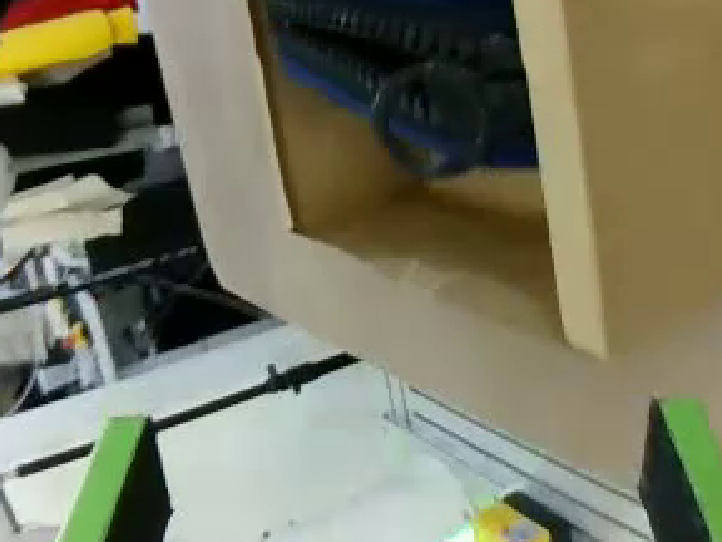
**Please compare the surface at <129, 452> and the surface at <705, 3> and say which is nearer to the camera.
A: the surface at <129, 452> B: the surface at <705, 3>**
A

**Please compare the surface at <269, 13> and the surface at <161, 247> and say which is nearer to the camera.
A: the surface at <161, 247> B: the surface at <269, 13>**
B

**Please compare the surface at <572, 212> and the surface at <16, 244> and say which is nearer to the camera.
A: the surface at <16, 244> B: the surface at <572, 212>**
B

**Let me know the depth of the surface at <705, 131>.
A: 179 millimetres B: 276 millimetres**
B

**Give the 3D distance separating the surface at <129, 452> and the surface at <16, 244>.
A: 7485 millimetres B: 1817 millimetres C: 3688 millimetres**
B

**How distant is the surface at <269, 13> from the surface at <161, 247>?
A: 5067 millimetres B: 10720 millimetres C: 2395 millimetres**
C

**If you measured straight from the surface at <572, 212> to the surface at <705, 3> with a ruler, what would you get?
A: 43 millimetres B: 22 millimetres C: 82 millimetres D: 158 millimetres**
C

